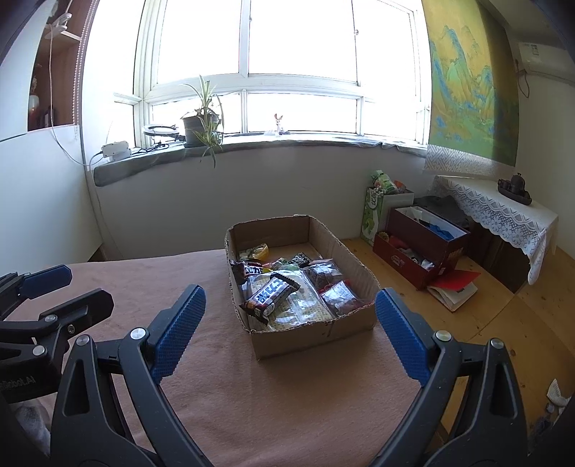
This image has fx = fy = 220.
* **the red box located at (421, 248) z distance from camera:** 0.699 m
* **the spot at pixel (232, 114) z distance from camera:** 1.328 m
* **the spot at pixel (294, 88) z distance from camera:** 1.328 m
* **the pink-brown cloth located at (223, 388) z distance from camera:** 0.183 m
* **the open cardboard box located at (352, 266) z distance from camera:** 0.309 m
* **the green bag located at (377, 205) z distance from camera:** 0.853 m
